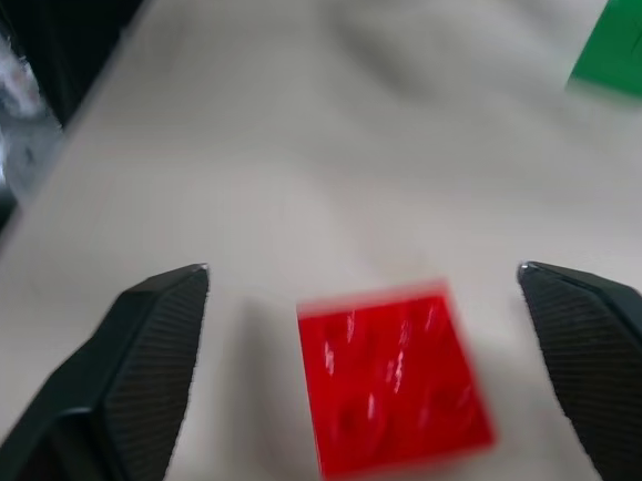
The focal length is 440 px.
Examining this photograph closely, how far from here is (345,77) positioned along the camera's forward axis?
0.553 ft

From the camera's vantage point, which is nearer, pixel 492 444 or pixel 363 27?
pixel 492 444

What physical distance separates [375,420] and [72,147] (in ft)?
0.471

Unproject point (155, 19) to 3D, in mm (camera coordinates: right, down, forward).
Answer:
(-76, -102, 198)

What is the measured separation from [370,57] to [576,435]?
0.148 metres

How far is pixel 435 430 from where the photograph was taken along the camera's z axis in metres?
0.078

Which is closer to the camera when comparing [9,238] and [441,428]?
[441,428]

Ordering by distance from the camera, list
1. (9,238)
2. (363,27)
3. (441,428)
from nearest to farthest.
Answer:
(441,428) → (9,238) → (363,27)

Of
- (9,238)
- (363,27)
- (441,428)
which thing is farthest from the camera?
(363,27)

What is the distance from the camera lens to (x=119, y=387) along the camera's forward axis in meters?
0.060

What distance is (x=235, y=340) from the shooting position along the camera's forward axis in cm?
10.5

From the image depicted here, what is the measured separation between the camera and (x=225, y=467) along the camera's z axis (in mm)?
90

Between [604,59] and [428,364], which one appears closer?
[428,364]

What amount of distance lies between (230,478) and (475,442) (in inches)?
1.92

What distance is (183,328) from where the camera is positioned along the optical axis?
8.4 centimetres

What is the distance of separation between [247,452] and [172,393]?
0.97 inches

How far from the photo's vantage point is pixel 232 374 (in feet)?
0.329

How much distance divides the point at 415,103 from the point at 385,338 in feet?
0.336

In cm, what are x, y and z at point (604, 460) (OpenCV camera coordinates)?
(4.7, 3.7, 7.3)

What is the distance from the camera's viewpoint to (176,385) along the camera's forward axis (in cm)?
8.0

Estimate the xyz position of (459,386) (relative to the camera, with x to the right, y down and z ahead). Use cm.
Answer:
(2.6, 2.7, 8.1)

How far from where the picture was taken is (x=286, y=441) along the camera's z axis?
9.3 cm

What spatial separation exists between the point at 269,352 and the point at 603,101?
15.3 centimetres
